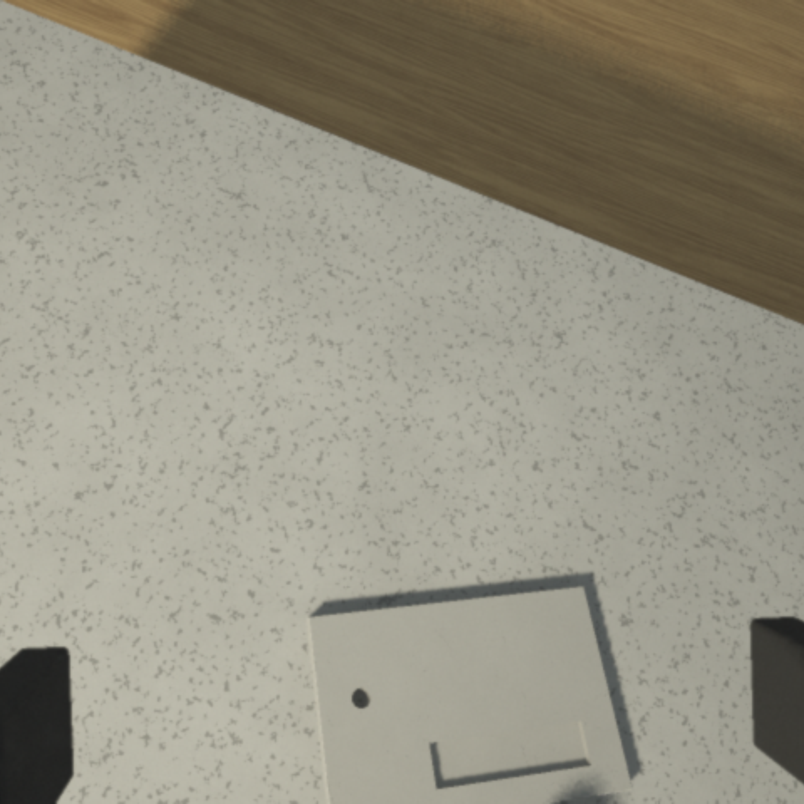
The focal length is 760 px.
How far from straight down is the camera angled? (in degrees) about 26°
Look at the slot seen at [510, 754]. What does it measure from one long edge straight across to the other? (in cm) about 2 centimetres
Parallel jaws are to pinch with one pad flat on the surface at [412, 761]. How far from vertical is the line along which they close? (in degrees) about 0°
